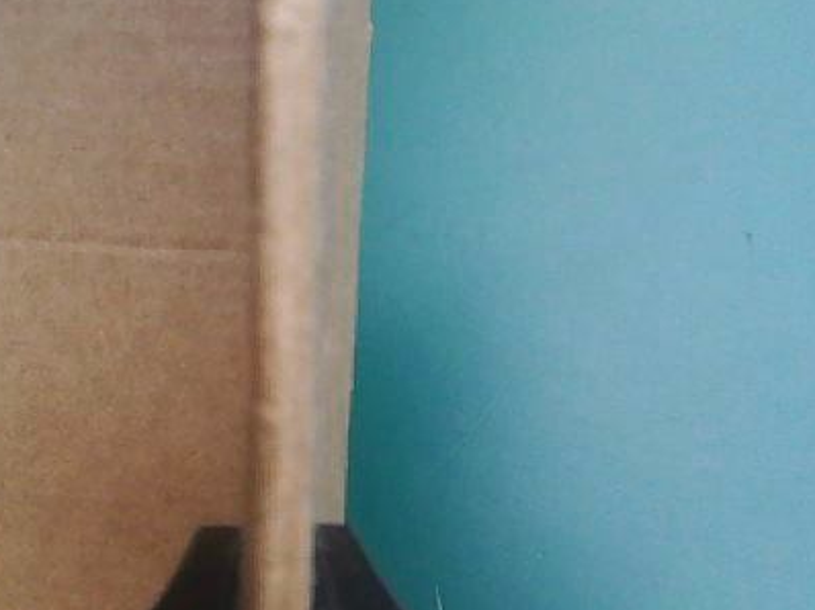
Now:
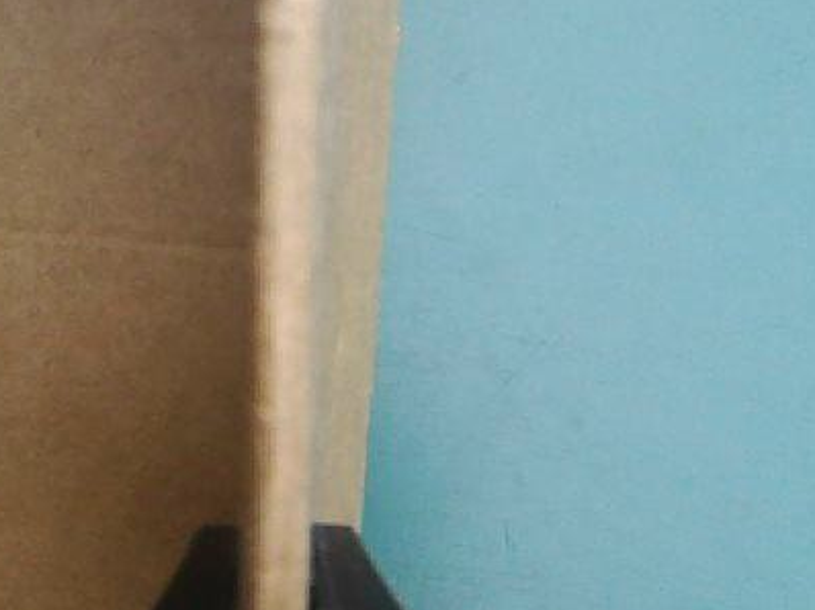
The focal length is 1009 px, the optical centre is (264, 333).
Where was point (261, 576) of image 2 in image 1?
moved
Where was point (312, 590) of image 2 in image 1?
on the gripper
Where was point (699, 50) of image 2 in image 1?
[586, 191]
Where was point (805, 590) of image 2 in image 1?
out of view
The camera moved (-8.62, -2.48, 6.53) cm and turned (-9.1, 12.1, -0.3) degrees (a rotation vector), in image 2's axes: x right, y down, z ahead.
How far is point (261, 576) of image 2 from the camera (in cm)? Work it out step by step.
In image 1: it moved, so can't triangulate
Depth by eye ≈ 9.1 cm
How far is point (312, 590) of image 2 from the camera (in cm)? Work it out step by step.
In image 1: it moves with the camera, so can't triangulate
Depth by eye ≈ 10.2 cm
